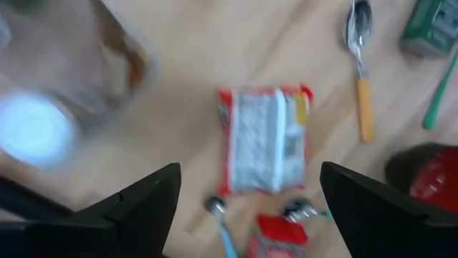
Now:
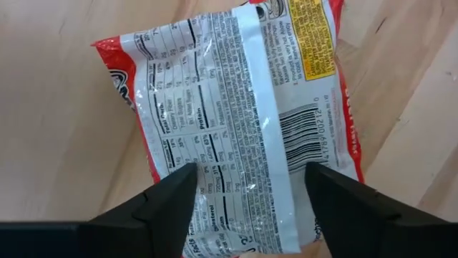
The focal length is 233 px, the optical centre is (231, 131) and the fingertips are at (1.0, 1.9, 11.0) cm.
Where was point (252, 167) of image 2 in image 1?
[270, 151]
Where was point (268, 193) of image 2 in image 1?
[273, 162]
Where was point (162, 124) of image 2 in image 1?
[240, 131]
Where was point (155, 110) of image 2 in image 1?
[239, 124]
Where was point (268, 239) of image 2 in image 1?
[268, 180]
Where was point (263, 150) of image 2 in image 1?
[275, 147]
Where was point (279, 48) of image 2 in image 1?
[290, 112]
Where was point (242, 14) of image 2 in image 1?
[280, 97]
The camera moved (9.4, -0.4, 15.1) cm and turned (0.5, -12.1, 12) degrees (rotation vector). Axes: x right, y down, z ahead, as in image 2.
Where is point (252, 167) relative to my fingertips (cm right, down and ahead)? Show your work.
Same point in image 1: (270, 151)
Lens distortion: small
Without the rotation = (270, 151) rotated by (-0.5, 12.1, -12) degrees = (327, 140)
Disparity in x = 327 - 252 = 75 px
Pixels from centre = 327 - 231 = 96 px
Depth = (focal length * move right - pixels from centre * move ahead) / disparity = (233 * 9.4 - 96 * 15.1) / 75 = (2190.2 - 1449.6) / 75 = 740.6 / 75 = 9.9 cm
Right of the camera = (x - centre x) * depth / focal length = (252 - 231) * 9.9 / 233 = 0.9 cm
Down from the camera = (y - centre y) * depth / focal length = (167 - 131) * 9.9 / 233 = 1.5 cm
Offset = (right, down, depth) - fingertips = (0.9, 1.5, 9.9) - (1.0, 1.9, 11.0) = (-0.1, -0.4, -1.1) cm
Between the fingers? yes
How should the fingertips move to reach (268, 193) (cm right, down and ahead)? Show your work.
Same point in image 1: (273, 162)
Lens distortion: small
Without the rotation = (273, 162) rotated by (-0.5, 12.1, -12) degrees = (333, 151)
Disparity in x = 333 - 268 = 65 px
Pixels from centre = 333 - 231 = 102 px
Depth = (focal length * move right - pixels from centre * move ahead) / disparity = (233 * 9.4 - 102 * 15.1) / 65 = (2190.2 - 1540.2) / 65 = 650 / 65 = 10.0 cm
Right of the camera = (x - centre x) * depth / focal length = (268 - 231) * 10.0 / 233 = 1.6 cm
Down from the camera = (y - centre y) * depth / focal length = (193 - 131) * 10.0 / 233 = 2.7 cm
Offset = (right, down, depth) - fingertips = (1.6, 2.7, 10.0) - (1.0, 1.9, 11.0) = (0.6, 0.8, -1.0) cm
Between the fingers? yes
